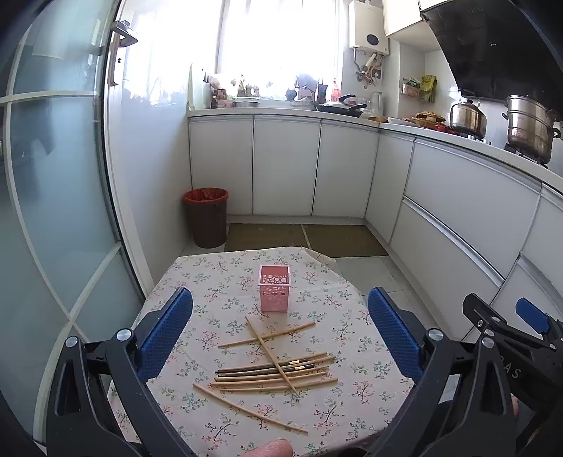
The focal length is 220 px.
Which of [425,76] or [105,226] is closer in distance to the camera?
[105,226]

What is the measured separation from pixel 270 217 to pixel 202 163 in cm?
57.4

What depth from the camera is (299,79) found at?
4.223ft

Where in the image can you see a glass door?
(52, 210)

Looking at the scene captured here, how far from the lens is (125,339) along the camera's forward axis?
61 mm

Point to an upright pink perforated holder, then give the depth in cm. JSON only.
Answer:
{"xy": [274, 288], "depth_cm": 49.1}

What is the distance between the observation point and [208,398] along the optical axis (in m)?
0.31

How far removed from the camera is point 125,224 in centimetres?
44.6

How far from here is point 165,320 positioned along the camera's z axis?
3.27 inches

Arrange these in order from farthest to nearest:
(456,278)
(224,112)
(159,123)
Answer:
(224,112), (159,123), (456,278)

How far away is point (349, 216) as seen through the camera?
150.9 cm

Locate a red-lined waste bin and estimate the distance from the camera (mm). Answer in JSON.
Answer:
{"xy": [206, 218], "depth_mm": 1123}

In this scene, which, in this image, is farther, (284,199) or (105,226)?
(284,199)

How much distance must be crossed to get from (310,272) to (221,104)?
1.50 metres

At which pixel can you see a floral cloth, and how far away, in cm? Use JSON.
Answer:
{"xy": [197, 281], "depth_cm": 61.0}

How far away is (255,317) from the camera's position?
1.683 feet

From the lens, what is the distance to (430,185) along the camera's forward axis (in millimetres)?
800

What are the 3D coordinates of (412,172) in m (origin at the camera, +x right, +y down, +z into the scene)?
(0.663, -0.290, 0.927)

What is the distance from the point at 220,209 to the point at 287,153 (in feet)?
1.70

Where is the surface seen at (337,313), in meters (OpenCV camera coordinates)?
(0.148, 0.220, 0.532)

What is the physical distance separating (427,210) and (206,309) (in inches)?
38.26
